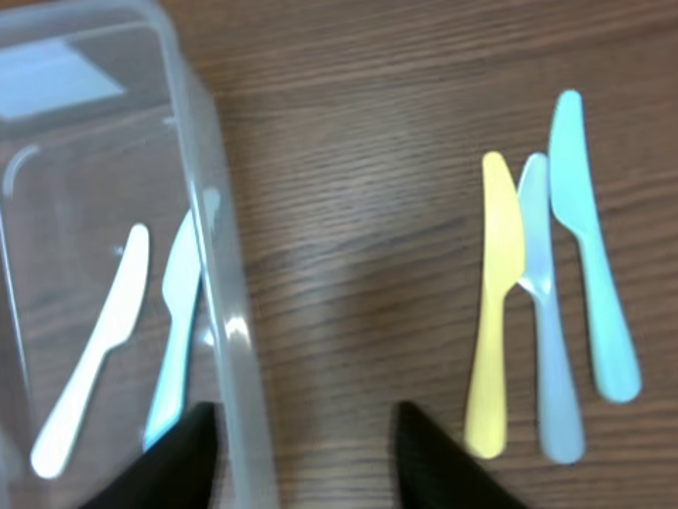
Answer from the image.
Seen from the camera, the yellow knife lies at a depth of 26.3 cm.
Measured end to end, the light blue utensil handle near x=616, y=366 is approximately 9.5 cm.
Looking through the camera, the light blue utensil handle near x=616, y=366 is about 25.3 cm away.
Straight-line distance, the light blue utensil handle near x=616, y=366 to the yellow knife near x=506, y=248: 8.8 cm.
